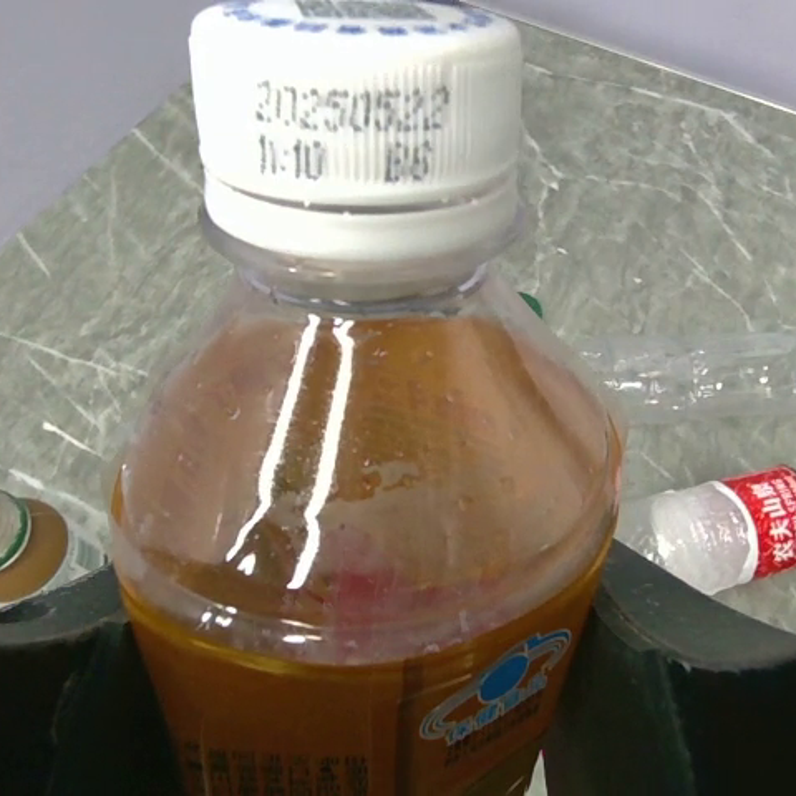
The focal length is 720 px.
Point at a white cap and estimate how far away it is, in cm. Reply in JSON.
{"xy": [359, 92], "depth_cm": 5.3}
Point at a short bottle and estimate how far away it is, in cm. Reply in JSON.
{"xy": [2, 539], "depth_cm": 32.8}
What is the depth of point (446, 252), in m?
0.063
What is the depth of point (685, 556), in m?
0.438
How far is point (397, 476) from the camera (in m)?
0.064
